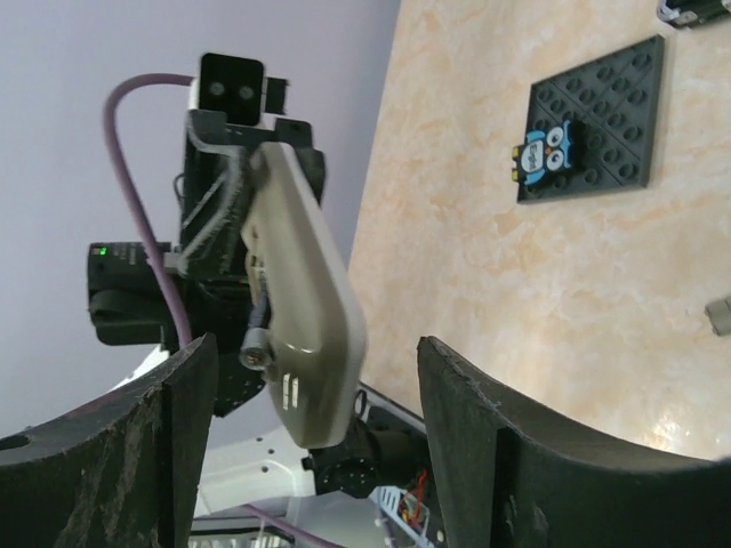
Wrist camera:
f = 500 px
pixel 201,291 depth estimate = 0.320 meters
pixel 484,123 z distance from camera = 0.599 meters
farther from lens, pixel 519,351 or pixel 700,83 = pixel 519,351
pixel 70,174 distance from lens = 0.652 meters
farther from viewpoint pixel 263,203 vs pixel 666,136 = pixel 666,136
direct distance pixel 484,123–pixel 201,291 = 0.420 meters
